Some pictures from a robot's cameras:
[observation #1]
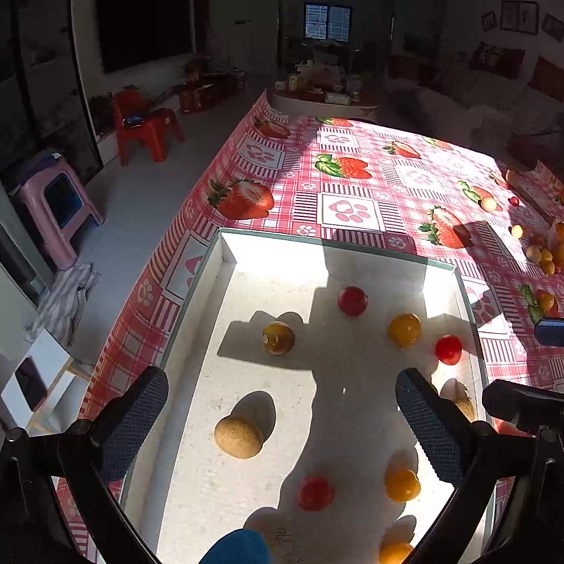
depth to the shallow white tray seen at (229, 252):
9.0 in
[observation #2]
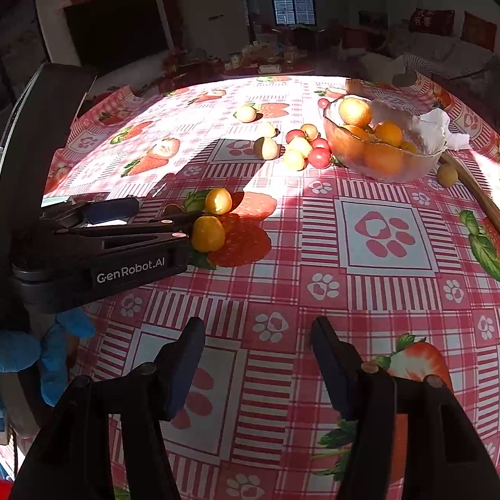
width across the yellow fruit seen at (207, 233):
0.9 in
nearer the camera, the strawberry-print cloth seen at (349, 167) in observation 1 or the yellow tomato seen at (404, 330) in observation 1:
The yellow tomato
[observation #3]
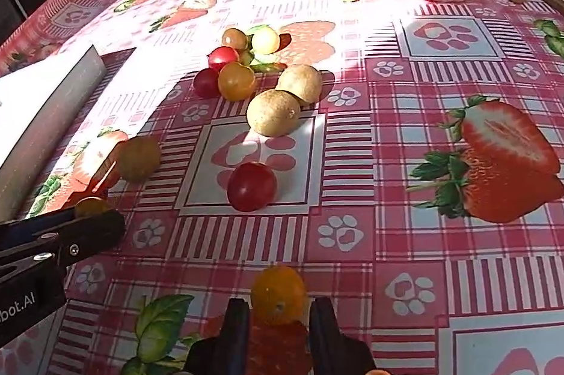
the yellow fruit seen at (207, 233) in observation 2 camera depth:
6.0 in
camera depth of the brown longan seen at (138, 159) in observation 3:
7.6 in
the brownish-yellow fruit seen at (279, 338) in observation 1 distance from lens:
6.9 in
